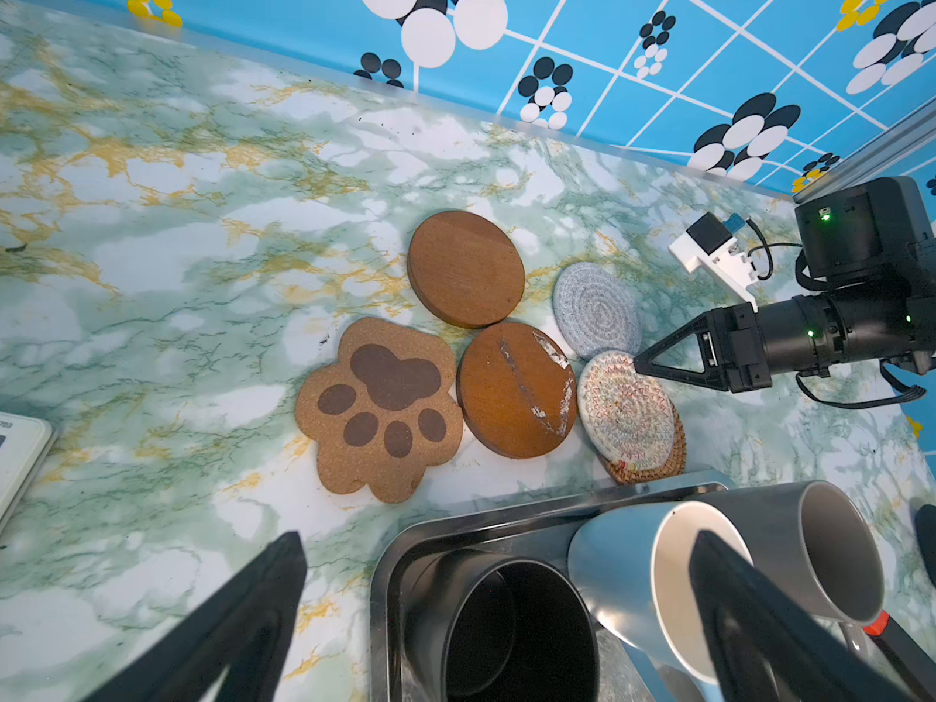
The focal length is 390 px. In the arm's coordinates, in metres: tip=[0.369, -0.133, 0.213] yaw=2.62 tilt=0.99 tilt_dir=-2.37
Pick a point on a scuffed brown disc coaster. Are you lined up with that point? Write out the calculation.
Scuffed brown disc coaster: pixel (515, 386)
Where the gripper would land, going straight down: (372, 543)
Error right in the image ~ 0.101 m
Error up in the image ~ 0.110 m
Image right, in the arm's axes = (cos(yaw), sin(yaw)) = (cos(2.62), sin(2.62)) = (-0.867, 0.498)
Image up, in the arm's axes = (-sin(yaw), cos(yaw)) = (-0.498, -0.867)
Move = error right * image right + error up * image up = 0.101 * (-0.867, 0.498) + 0.110 * (-0.498, -0.867) = (-0.142, -0.045) m
New position = tip + move = (0.369, -0.133) + (-0.142, -0.045) = (0.227, -0.178) m
Distance to move = sqrt((-0.142)**2 + (-0.045)**2) = 0.149 m
Lined up (within 0.02 m)? 0.149 >= 0.02, so no
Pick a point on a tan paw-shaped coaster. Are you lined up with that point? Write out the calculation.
Tan paw-shaped coaster: pixel (379, 413)
Where the gripper would land, going straight down: (372, 543)
Error right in the image ~ -0.007 m
Error up in the image ~ 0.078 m
Image right, in the arm's axes = (cos(yaw), sin(yaw)) = (cos(2.62), sin(2.62)) = (-0.867, 0.498)
Image up, in the arm's axes = (-sin(yaw), cos(yaw)) = (-0.498, -0.867)
Move = error right * image right + error up * image up = -0.007 * (-0.867, 0.498) + 0.078 * (-0.498, -0.867) = (-0.033, -0.071) m
New position = tip + move = (0.369, -0.133) + (-0.033, -0.071) = (0.336, -0.204) m
Distance to move = sqrt((-0.033)**2 + (-0.071)**2) = 0.078 m
Lined up (within 0.02 m)? 0.078 >= 0.02, so no
